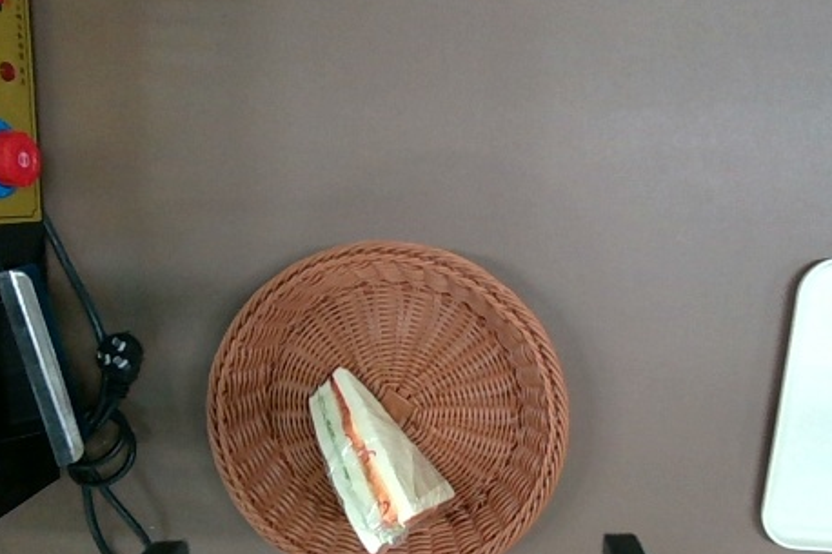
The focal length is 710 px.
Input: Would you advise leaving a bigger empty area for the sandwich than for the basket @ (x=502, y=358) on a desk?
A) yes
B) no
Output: B) no
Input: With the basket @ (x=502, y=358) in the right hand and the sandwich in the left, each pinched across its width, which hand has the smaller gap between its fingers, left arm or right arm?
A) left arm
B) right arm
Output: A) left arm
